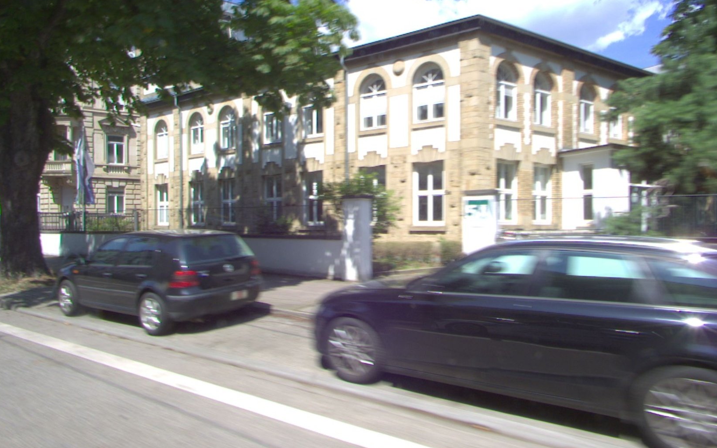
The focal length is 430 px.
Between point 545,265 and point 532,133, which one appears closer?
point 545,265

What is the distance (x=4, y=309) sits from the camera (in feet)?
27.9

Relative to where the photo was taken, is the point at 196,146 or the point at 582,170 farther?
the point at 196,146

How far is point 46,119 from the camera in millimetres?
11456

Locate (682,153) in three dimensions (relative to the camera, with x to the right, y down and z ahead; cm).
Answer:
(774, -162, 994)

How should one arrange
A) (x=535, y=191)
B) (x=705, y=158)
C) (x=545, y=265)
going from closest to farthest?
(x=545, y=265) < (x=705, y=158) < (x=535, y=191)

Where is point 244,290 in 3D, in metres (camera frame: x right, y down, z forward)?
(-1.76, 1.00, 6.80)

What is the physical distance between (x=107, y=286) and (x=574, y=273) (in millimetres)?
6649

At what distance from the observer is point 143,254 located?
6.72 metres

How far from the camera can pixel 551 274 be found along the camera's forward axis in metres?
3.46

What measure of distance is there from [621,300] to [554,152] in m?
13.7

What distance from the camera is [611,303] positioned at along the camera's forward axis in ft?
14.0

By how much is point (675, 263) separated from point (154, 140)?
2686 centimetres

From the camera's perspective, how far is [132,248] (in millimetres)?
6818

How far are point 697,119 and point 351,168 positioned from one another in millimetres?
11300

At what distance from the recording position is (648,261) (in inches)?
120

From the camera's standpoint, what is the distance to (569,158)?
53.8ft

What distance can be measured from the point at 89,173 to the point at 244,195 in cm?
672

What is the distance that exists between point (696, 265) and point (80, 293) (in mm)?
8424

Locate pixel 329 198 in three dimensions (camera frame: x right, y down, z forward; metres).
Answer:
(-0.71, -0.61, 10.78)

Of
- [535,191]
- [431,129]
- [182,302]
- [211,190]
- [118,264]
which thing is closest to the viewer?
[182,302]

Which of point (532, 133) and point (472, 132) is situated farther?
point (532, 133)

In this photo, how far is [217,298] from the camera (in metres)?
6.19
